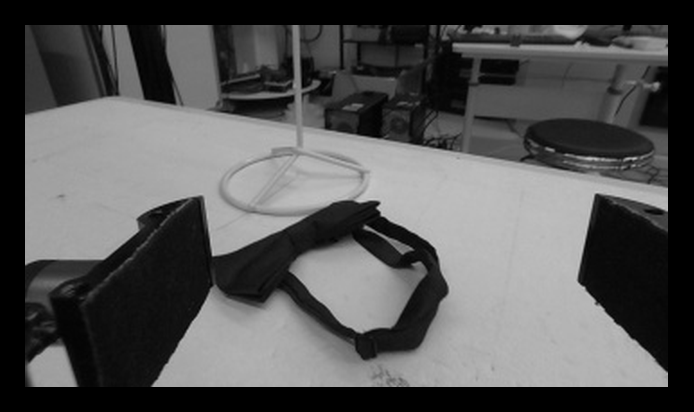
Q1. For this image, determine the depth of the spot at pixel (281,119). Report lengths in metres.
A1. 2.638

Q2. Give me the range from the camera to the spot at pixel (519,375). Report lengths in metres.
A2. 0.184

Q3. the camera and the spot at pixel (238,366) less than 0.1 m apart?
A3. no

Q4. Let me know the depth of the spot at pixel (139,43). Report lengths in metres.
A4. 1.291

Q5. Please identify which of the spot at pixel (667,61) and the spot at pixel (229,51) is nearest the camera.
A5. spot at pixel (667,61)

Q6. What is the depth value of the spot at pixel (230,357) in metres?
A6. 0.196

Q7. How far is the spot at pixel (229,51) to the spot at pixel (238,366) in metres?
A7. 3.069

